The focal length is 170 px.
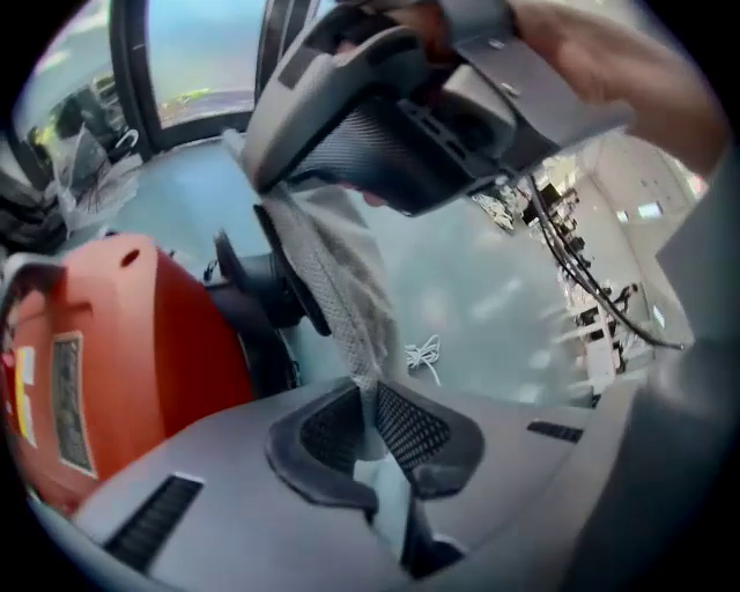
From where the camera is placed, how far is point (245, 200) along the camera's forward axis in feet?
1.842

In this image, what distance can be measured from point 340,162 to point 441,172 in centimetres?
6.2

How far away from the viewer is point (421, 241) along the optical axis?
77.5 centimetres

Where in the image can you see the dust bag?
[337,279]

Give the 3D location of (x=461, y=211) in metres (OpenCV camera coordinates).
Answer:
(0.660, -0.595, 1.057)

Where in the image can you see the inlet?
[260,290]

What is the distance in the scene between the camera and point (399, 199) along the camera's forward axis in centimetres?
10.0

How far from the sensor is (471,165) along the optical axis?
7.5 centimetres

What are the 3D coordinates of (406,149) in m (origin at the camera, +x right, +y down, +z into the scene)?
(0.022, -0.082, 0.080)

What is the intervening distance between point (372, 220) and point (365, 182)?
67.8 centimetres

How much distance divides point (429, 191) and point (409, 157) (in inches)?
0.88

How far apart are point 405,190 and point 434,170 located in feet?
0.067

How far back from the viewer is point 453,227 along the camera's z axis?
3.044ft

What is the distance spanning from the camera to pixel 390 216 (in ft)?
2.516

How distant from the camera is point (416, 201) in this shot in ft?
0.316

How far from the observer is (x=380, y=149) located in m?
0.084

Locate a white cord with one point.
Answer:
(427, 353)
